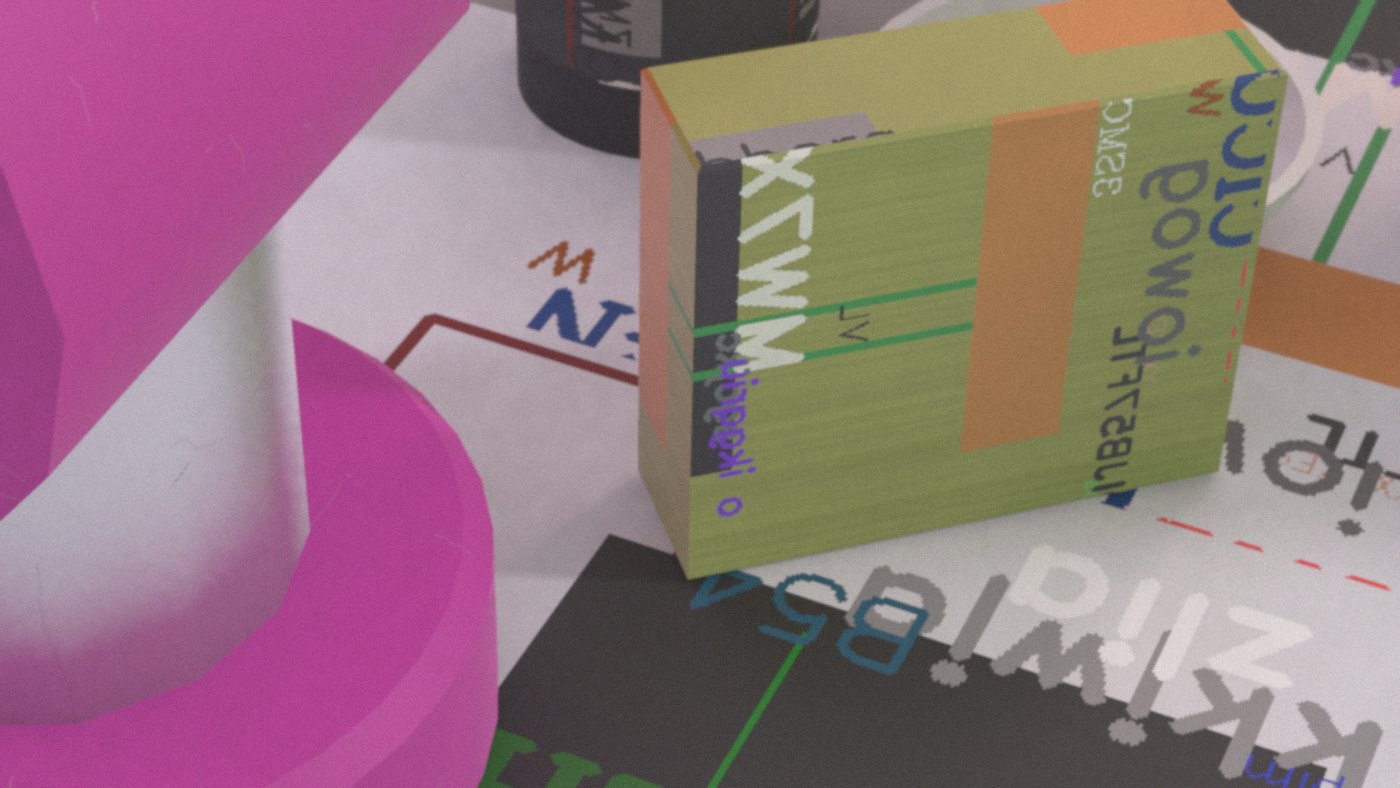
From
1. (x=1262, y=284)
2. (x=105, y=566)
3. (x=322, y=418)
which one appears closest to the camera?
(x=105, y=566)

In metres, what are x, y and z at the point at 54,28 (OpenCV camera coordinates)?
(-0.064, -0.036, 0.289)

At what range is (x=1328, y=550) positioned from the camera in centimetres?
45.0

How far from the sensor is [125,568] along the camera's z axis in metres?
0.36

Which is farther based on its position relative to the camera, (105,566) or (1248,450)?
(1248,450)

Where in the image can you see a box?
[945,271]

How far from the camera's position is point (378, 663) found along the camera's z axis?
37.8 cm

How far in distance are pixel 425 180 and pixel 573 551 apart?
0.331ft

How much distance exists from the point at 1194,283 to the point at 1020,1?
0.11m

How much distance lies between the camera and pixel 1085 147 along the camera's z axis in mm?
411

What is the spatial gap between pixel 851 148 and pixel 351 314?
0.12 meters

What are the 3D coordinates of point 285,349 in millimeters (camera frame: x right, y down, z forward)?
(-53, -6, 373)

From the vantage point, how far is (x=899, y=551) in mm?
448

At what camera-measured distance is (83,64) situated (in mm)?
291

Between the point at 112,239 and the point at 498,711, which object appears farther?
the point at 498,711

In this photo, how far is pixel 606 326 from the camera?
48.9 centimetres

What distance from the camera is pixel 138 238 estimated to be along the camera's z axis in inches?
11.84

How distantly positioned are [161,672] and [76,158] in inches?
3.93
